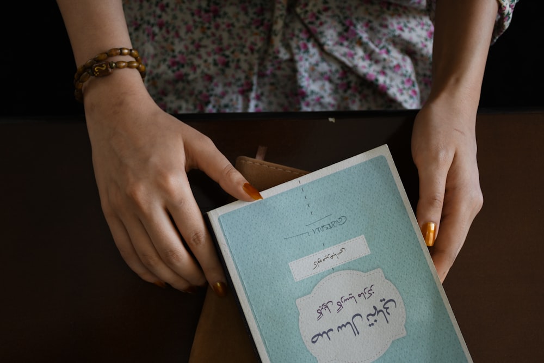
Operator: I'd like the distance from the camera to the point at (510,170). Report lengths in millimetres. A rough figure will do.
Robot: Approx. 453 millimeters
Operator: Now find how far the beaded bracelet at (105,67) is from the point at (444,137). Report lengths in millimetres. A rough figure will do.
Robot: Approx. 271 millimeters
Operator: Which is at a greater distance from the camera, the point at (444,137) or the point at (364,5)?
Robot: The point at (364,5)
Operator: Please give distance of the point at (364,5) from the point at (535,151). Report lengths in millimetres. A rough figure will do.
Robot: Approx. 219 millimeters
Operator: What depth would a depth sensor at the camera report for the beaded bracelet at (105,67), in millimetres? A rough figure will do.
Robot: Approx. 418 millimeters
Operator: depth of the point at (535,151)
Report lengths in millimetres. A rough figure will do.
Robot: Approx. 457 millimeters
